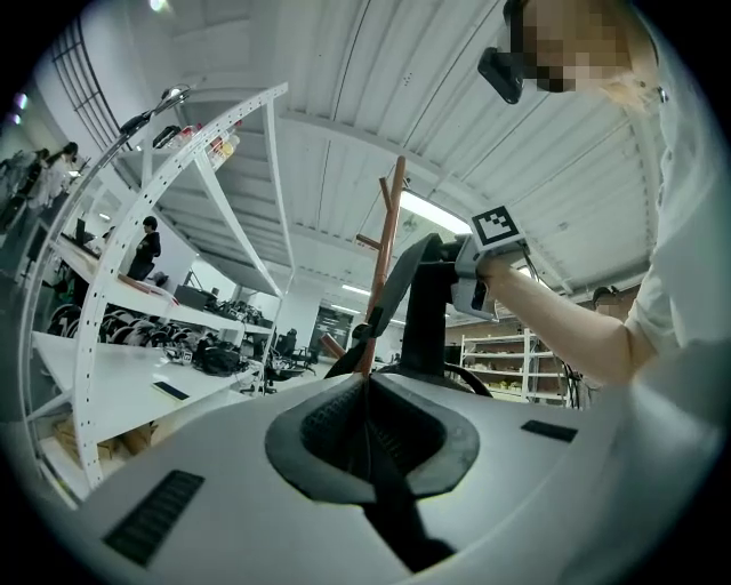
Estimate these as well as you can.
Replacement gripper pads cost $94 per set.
Prompt: What's the straight distance from the rack at column 386, row 247 over to the surface at column 404, row 241 (m)? Leave out the unit.
Response: 2.62

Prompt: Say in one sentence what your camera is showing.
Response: A fisheye view of a workshop-like room shows a person at the right holding a device with a black-and-white square marker, with white shelving on the left and a reddish-brown stand in the middle.

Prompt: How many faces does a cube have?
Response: A cube has six faces.

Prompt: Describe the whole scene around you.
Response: The room is bright, with a white ribbed ceiling, long lights and white metal shelving holding assorted items. A person in a light short-sleeved top leans in from the right, gripping a device that carries a square marker, next to a reddish-brown upright with short pegs. More people, chairs and shelves can be seen in the background, and a pale surface with a dark gripper-like part fills the foreground.

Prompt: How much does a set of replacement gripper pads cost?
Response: $94 per set

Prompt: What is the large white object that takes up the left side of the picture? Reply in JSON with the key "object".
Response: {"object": "metal shelving unit"}

